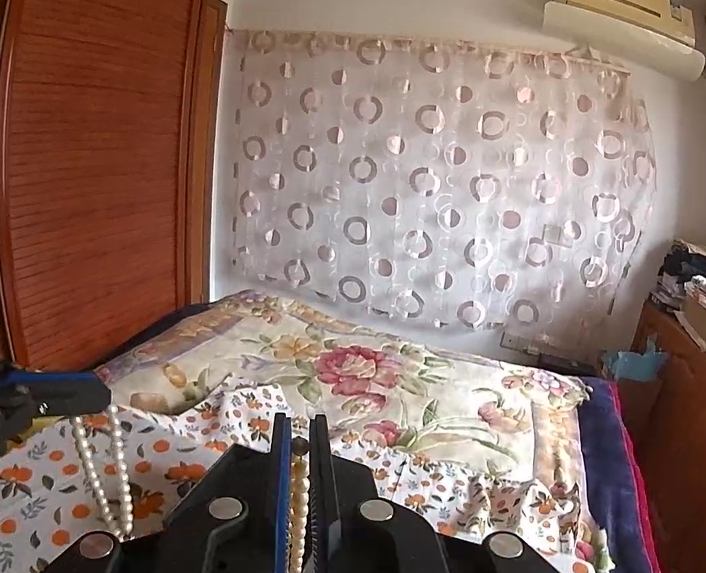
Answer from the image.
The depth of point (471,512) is 70.3cm.
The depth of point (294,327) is 144.2cm.
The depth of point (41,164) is 75.9cm.
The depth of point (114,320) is 111.5cm.
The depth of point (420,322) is 221.2cm.
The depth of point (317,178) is 217.3cm.
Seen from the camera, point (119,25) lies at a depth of 86.0cm.
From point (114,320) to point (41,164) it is 54.3cm.
